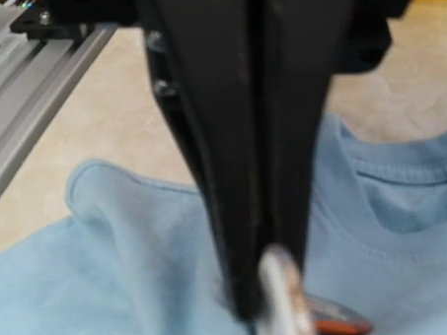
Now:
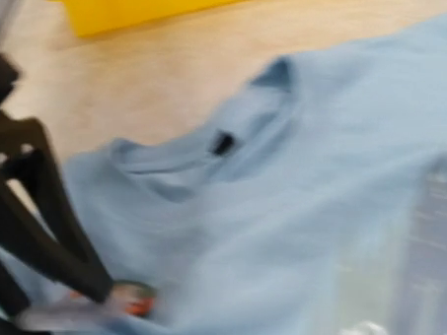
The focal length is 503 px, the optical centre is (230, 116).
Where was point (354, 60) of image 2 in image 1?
out of view
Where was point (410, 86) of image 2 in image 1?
out of view
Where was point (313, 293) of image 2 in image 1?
out of view
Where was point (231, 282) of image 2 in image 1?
out of view
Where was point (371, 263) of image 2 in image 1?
out of view
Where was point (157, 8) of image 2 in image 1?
out of view
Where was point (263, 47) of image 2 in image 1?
out of view
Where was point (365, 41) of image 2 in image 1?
out of view
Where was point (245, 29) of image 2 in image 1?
out of view
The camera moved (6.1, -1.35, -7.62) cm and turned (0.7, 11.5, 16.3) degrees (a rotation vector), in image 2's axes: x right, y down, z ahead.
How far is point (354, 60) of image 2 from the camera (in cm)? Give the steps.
In image 1: out of view, so can't triangulate
Depth ≈ 35.9 cm
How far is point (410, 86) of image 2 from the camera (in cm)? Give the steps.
In image 1: out of view, so can't triangulate
Depth ≈ 32.9 cm
